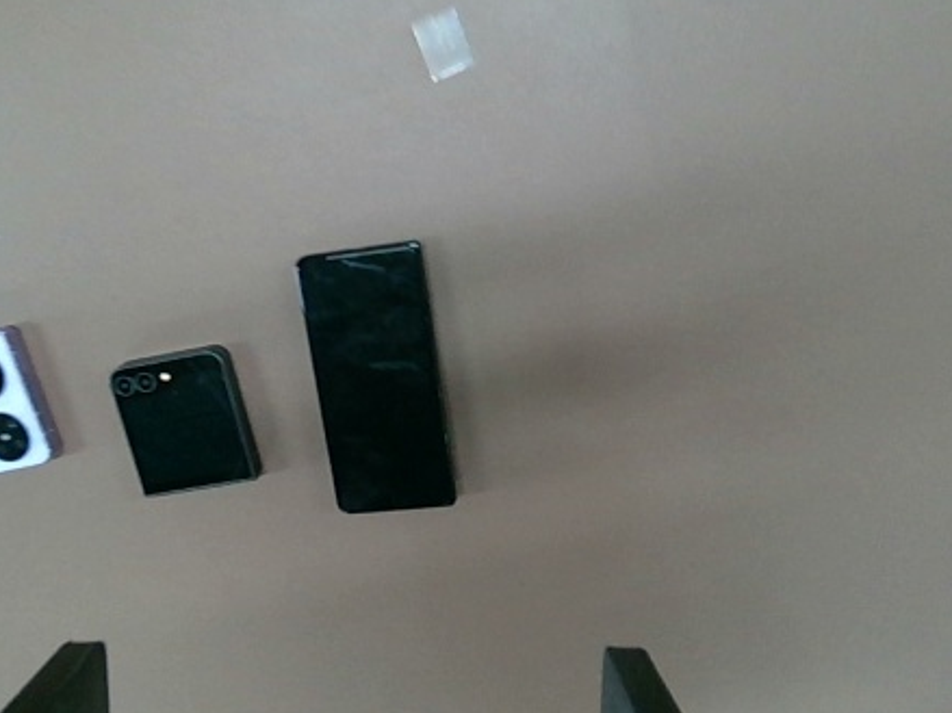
Someone sees this photo directly on a screen. Which half, left or right, should they look at to find the flip phone?
Answer:
left
If this photo were cropped to just its left half, would most of the flip phone survive the crop?
Answer:
yes
